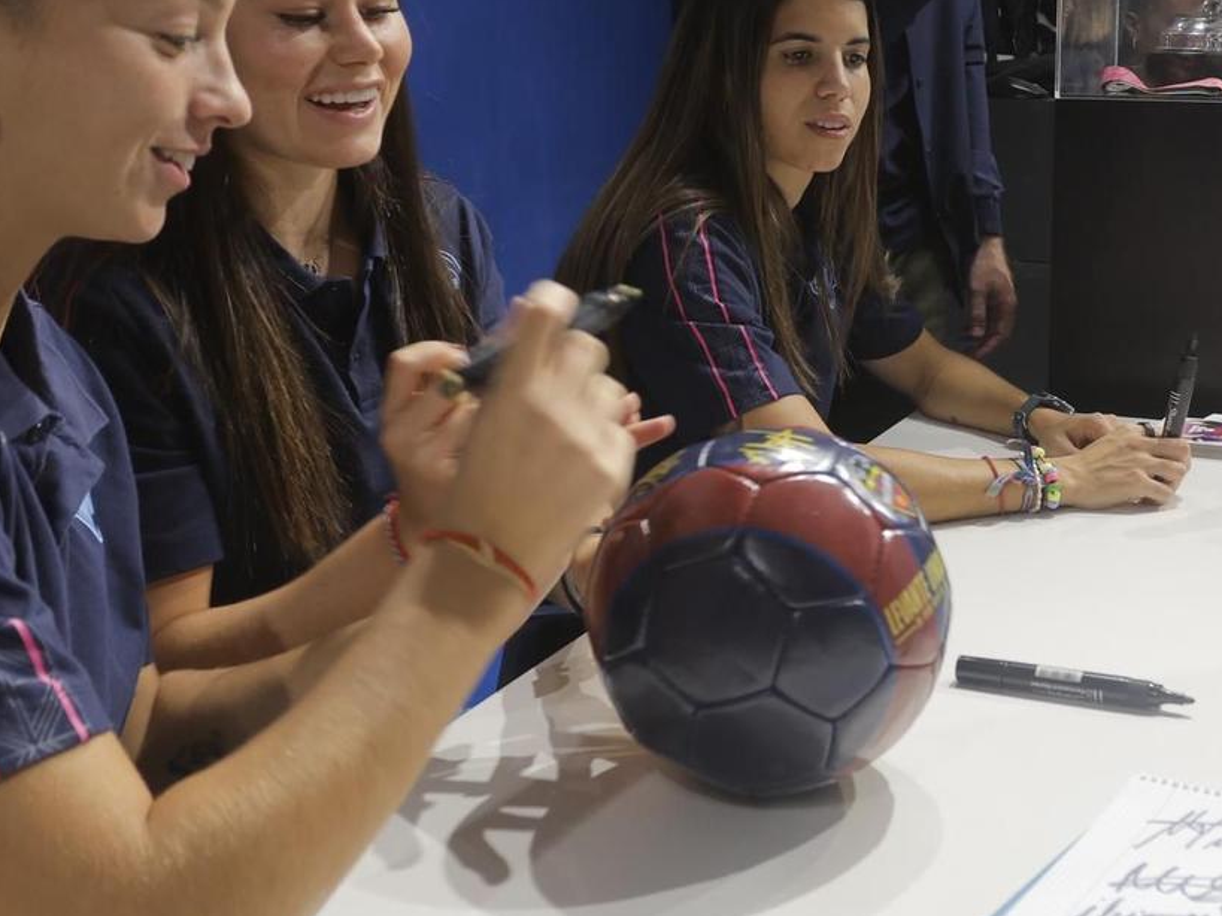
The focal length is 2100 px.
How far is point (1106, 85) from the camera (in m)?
2.520
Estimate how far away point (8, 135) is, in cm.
101.7
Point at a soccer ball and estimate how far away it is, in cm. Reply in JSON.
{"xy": [767, 610], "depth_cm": 114.2}
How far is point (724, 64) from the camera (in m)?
1.930
